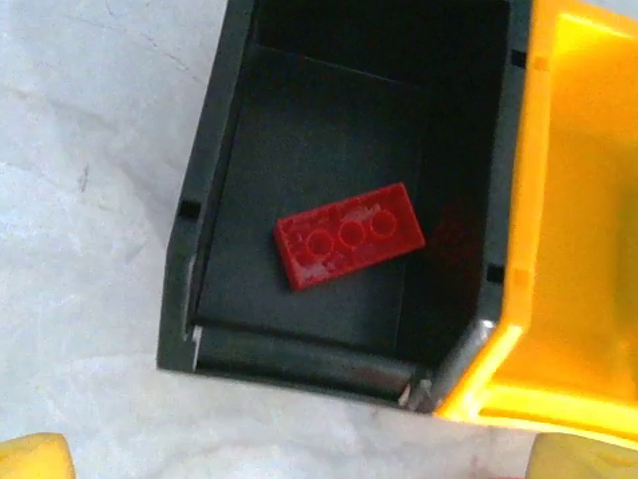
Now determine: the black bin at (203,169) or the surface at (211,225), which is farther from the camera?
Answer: the surface at (211,225)
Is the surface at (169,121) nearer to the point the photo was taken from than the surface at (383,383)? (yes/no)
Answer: no
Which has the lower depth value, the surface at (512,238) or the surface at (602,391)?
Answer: the surface at (512,238)
